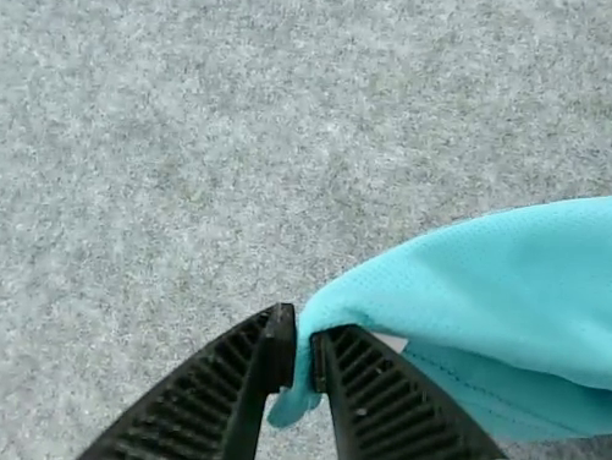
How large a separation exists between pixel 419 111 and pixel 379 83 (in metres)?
0.022

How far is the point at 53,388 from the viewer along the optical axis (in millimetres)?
250

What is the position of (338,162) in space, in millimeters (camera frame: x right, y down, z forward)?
(13, -27, 222)

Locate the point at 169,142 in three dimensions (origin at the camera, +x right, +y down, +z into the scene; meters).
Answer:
(-0.063, -0.040, 0.256)

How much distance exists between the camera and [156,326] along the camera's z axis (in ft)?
0.782

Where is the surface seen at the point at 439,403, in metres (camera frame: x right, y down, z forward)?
(0.023, 0.030, 0.095)

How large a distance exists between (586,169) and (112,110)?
211 millimetres

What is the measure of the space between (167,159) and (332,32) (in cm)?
9.2

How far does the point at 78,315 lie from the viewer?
25.4 centimetres

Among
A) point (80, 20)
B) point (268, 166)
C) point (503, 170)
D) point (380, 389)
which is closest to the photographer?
point (380, 389)

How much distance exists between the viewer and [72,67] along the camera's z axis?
288 millimetres

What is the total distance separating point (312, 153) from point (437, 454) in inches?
6.28

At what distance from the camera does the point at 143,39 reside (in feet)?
0.901

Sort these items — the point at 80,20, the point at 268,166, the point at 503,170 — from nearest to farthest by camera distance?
the point at 503,170 < the point at 268,166 < the point at 80,20

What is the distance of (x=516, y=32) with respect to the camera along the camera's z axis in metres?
0.208

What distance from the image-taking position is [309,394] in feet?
0.423

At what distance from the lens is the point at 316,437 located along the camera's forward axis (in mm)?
204

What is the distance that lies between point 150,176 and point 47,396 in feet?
0.354

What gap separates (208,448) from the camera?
3.44 inches

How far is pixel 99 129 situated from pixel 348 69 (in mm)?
127

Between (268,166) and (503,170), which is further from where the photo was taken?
(268,166)

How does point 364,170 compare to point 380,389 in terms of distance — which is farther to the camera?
point 364,170

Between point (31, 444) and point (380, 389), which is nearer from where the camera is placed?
point (380, 389)
